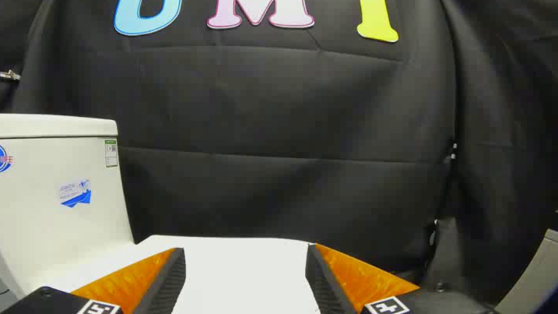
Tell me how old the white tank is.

I can't tell the white tank's age from a photo.

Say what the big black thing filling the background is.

It is a black cloth or curtain with creases across it.

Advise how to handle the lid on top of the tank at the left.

Lift it gently and keep it level.

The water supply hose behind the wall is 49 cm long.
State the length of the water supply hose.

49 cm

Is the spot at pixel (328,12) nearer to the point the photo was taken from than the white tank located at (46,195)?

Nope.

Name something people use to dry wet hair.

A towel or a hair dryer

